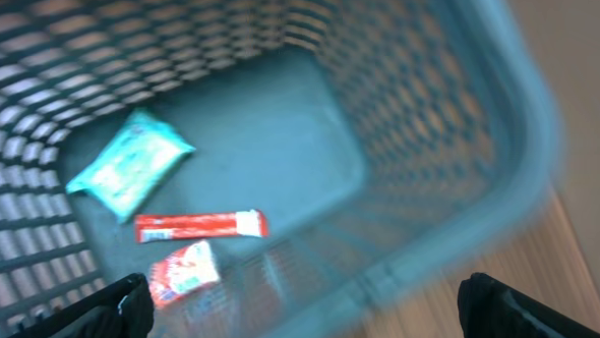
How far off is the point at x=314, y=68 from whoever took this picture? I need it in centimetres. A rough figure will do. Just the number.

46

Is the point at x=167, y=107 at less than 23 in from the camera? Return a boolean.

True

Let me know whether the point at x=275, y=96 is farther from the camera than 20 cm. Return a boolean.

True

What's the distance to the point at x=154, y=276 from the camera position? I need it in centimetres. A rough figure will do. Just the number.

38

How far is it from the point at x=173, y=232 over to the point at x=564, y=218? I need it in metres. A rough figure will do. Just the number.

0.60

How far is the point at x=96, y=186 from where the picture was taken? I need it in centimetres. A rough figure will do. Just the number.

40

